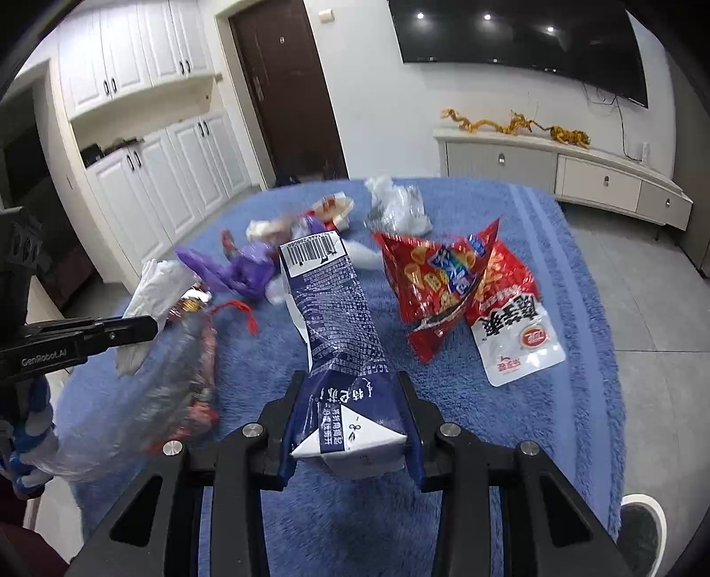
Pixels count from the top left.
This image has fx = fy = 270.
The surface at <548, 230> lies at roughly 257 mm from the camera.
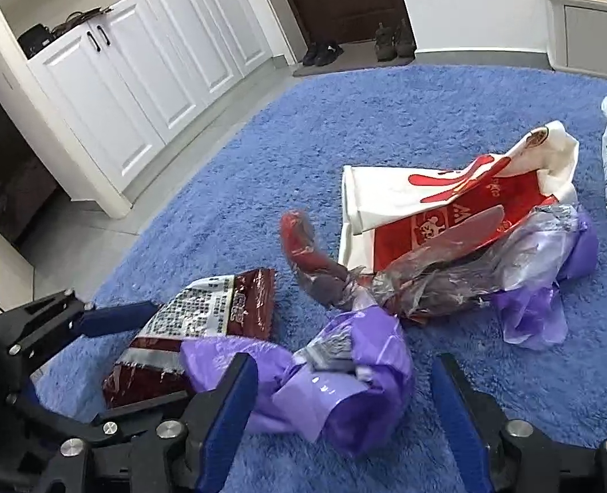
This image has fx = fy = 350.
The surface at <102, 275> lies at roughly 1328 mm from the camera.
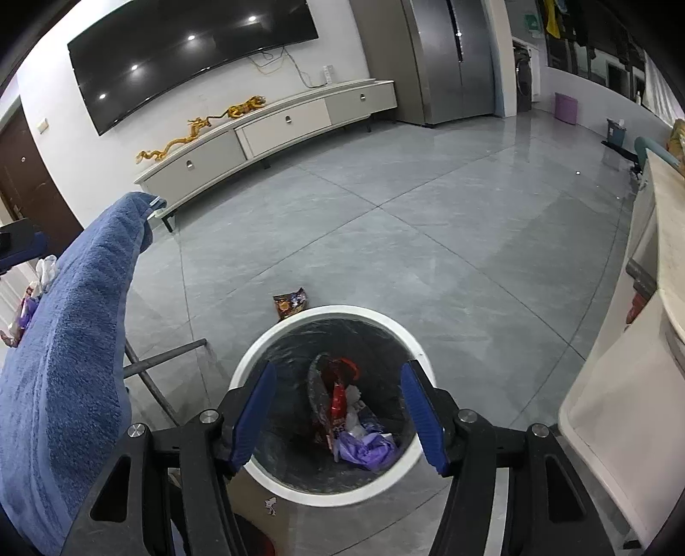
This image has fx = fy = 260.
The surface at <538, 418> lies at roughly 394 mm from the camera.
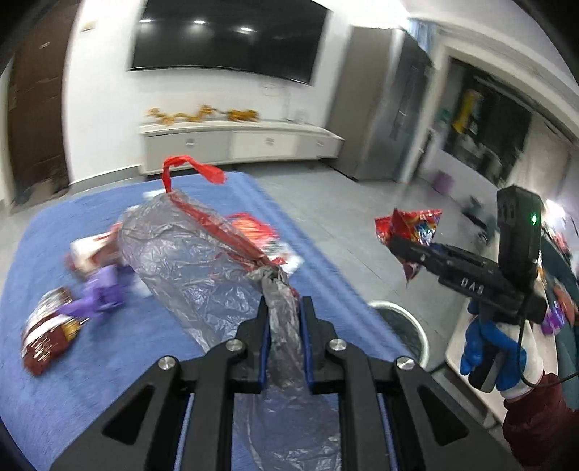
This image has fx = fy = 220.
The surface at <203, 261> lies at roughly 131 mm from the camera.
